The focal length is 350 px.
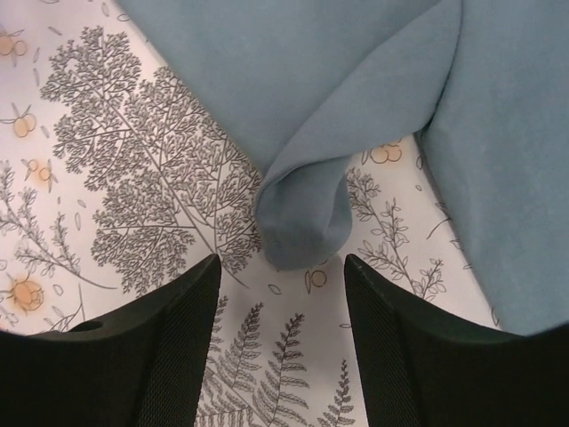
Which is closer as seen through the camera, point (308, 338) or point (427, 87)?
point (427, 87)

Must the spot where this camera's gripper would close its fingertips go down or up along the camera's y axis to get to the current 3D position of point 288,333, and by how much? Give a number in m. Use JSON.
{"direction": "down", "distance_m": 0.035}

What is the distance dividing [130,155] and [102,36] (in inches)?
2.58

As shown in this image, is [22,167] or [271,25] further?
[22,167]

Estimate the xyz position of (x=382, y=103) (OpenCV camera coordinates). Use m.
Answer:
(0.038, -0.044, 0.136)

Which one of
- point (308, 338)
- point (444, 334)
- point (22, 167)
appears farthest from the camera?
point (22, 167)

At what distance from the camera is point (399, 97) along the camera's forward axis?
0.138 meters

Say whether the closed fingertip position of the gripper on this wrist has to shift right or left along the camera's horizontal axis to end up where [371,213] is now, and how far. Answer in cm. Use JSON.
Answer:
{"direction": "right", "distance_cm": 4.0}

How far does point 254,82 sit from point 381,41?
0.198ft

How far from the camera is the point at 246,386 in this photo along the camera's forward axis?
0.167 meters

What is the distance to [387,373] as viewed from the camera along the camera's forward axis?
87mm

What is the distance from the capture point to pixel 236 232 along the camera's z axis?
0.551 ft

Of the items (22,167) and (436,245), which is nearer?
(436,245)

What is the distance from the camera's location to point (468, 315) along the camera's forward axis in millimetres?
149

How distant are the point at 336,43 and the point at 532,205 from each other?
0.110 meters

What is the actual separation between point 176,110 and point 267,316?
0.110 metres

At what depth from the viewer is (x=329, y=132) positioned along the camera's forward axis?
13.3 cm

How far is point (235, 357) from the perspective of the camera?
0.553 feet

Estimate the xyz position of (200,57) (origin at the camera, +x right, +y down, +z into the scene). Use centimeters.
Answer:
(-4.1, -7.8, 17.0)

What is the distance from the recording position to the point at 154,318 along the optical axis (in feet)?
0.264

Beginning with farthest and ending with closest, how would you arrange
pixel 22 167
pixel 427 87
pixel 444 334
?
1. pixel 22 167
2. pixel 427 87
3. pixel 444 334

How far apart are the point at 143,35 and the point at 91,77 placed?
3.6cm

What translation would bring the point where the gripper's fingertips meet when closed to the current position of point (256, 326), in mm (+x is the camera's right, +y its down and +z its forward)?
(-12, 33, 17)

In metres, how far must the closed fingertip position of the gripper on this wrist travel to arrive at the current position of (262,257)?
0.019

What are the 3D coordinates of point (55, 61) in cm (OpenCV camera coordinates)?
(-12.4, -8.4, 18.7)

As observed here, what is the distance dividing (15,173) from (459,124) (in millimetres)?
229

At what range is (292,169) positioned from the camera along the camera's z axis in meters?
0.132
